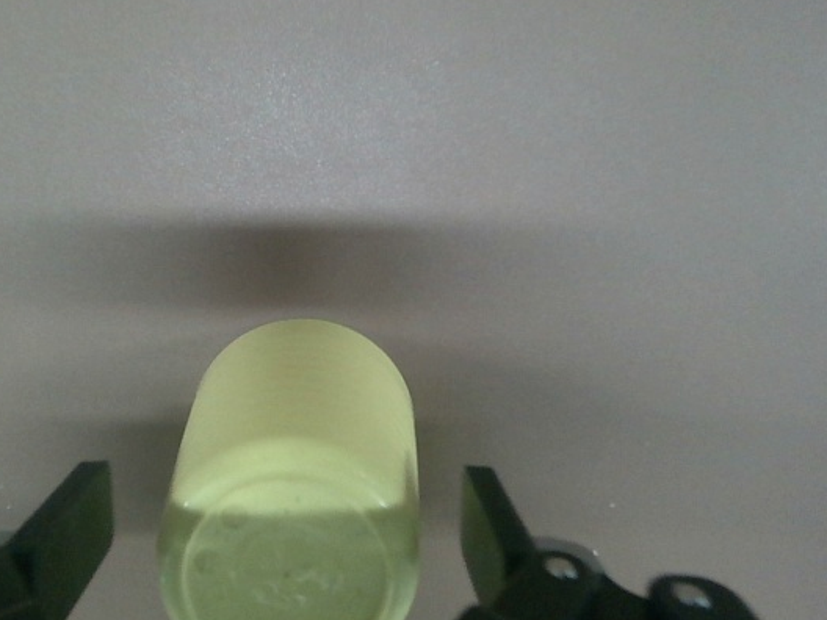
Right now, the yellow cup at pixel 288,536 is 4.2 cm from the gripper tips.
